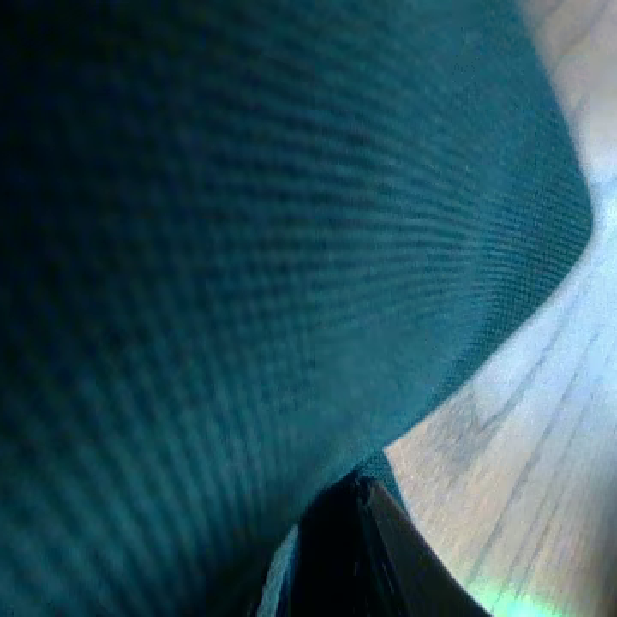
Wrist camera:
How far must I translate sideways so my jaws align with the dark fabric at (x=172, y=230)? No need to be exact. Left: 0.02 m
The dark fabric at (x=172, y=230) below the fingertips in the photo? No
